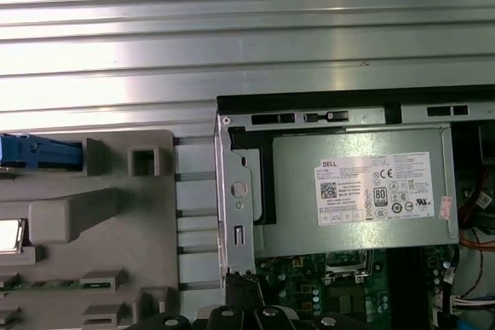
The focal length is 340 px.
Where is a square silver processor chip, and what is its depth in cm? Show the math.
Position in the image: (5, 233)
Endpoints: (4, 219), (4, 252)
Apparent size = 252 - 219 = 33 px
Actual size ≈ 3.4 cm
Depth = focal length * actual size / apparent size = 340 * 3.4 / 33 = 35.0 cm
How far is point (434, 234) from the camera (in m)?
0.22
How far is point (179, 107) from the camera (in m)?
0.37
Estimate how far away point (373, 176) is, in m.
0.22
